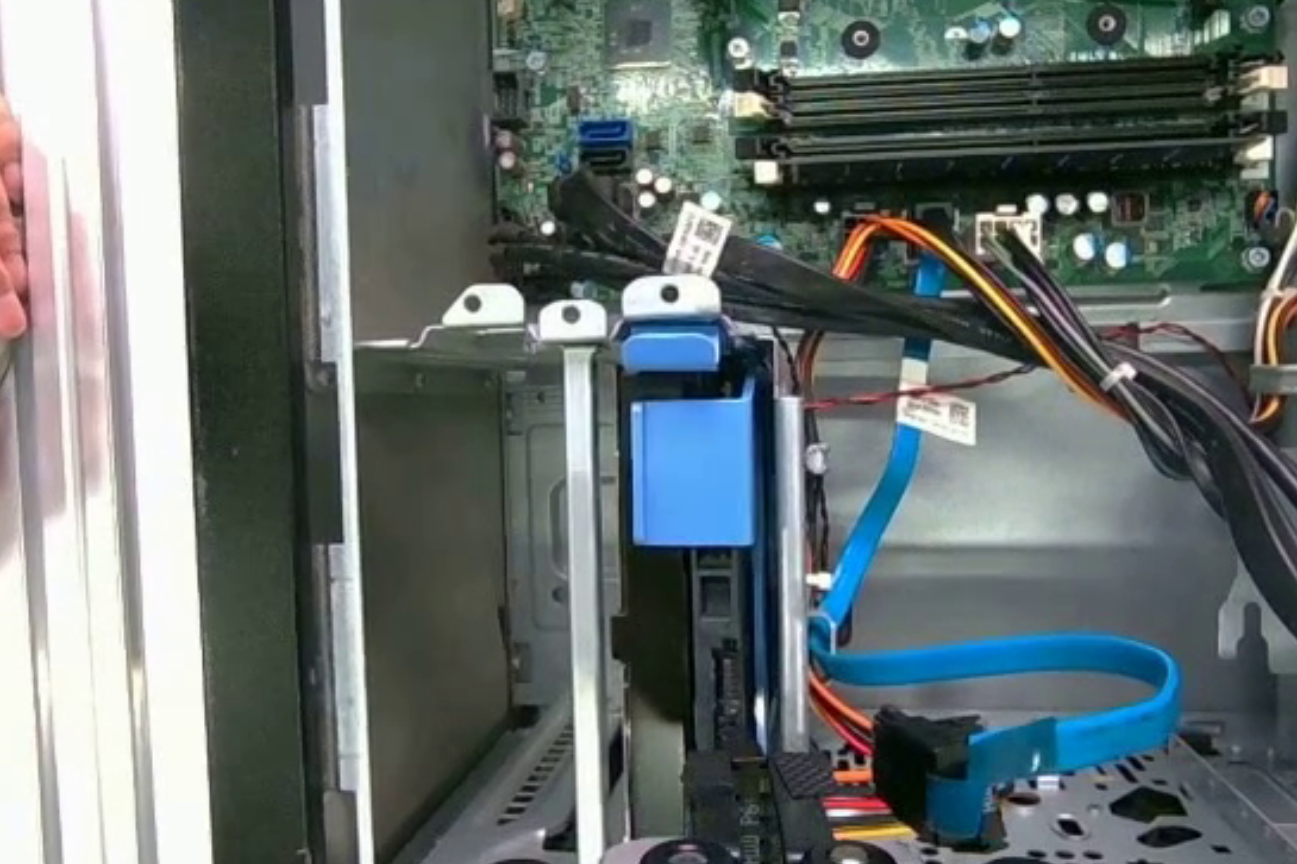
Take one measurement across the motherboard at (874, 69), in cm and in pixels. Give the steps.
Actual size ≈ 23.8 cm
Opposite edges: (493, 69), (1283, 69)
Size in the image = 1283 - 493 = 790 px
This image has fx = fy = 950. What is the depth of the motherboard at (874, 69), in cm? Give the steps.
Depth = focal length * actual size / size in the image = 950 * 23.8 / 790 = 28.6 cm
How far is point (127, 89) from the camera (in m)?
0.348
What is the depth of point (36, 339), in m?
0.356
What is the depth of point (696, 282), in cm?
16.7
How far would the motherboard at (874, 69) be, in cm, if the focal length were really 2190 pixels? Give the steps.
Depth = focal length * actual size / size in the image = 2190 * 23.8 / 790 = 66.0 cm
